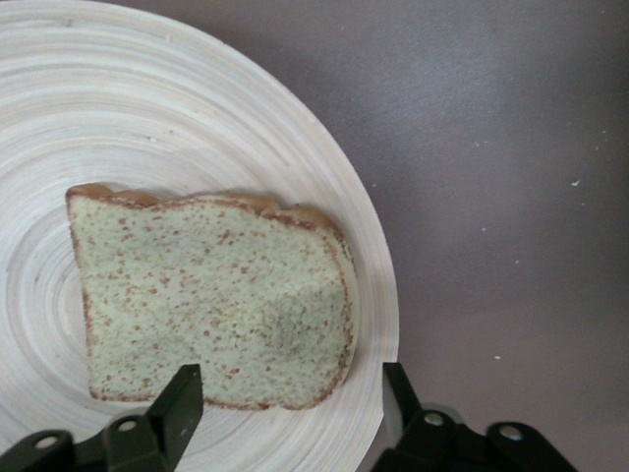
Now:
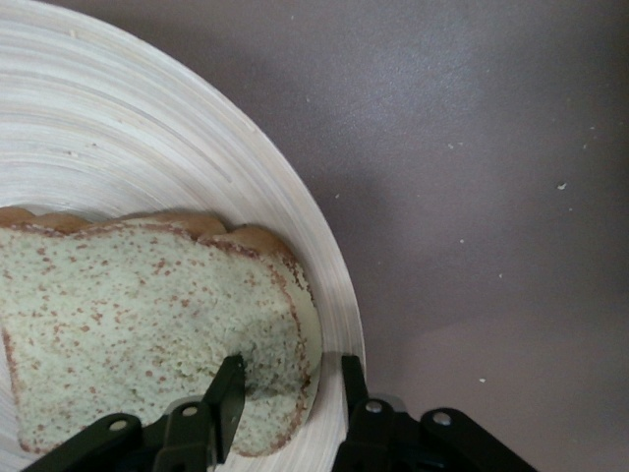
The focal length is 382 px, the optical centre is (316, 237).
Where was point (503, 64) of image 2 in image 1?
[526, 73]
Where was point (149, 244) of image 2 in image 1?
[217, 217]
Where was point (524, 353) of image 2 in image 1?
[536, 334]
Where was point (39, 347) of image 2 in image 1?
[112, 306]
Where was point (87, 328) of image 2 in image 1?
[155, 291]
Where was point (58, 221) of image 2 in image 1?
[136, 196]
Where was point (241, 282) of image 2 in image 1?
[297, 252]
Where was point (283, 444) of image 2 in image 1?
[325, 398]
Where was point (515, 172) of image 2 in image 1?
[533, 169]
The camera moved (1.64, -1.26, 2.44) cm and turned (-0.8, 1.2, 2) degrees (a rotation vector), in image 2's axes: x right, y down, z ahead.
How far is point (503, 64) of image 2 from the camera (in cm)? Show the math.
Same point in image 1: (526, 73)
Lens distortion: small
Without the rotation = (526, 73) rotated by (0.8, -1.2, -2) degrees = (511, 61)
Disparity in x = 511 − 503 = 8 px, too small to triangulate
Depth by eye ≈ 17.4 cm
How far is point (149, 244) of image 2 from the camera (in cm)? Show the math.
Same point in image 1: (217, 217)
Lens distortion: small
Without the rotation = (217, 217) rotated by (0.8, -1.2, -2) degrees = (208, 215)
Disparity in x = 208 − 149 = 59 px
Pixels from centre = 208 − 316 = -108 px
Depth = (focal length × move right − pixels from centre × move ahead) ÷ disparity = (382 × 1.64 − (-108) × 2.44) ÷ 59 = (626.48 − (-263.52)) ÷ 59 = 890 ÷ 59 = 15.1 cm
